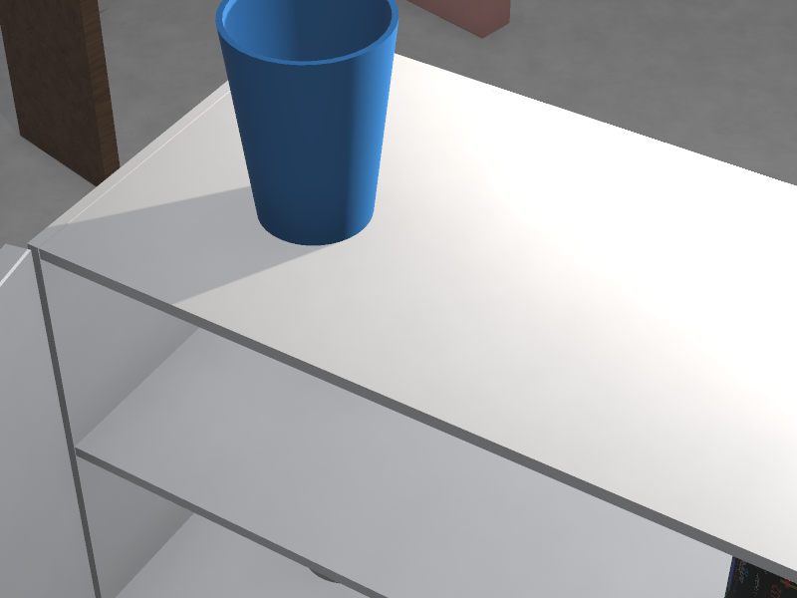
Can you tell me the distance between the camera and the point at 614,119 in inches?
114.02

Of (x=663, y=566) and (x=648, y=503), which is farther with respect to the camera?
(x=663, y=566)

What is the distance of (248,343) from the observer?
738mm

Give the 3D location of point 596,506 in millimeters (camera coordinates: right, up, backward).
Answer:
(99, -104, -838)

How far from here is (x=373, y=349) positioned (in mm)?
730

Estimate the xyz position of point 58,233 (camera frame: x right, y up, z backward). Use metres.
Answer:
(-0.160, 0.031, -0.791)

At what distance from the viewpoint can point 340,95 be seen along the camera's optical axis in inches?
28.37

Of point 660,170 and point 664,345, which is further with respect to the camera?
point 660,170

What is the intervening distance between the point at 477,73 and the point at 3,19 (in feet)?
2.746

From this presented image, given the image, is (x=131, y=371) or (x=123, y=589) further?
(x=123, y=589)

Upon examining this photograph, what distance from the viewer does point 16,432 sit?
0.811m

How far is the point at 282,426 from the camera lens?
2.889ft

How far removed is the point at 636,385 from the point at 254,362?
0.273 meters

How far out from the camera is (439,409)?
2.303 ft

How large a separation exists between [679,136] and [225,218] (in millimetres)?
2147

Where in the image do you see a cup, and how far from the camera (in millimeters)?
[310,109], 722 millimeters

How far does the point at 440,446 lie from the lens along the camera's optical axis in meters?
0.870

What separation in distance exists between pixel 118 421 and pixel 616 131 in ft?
0.984
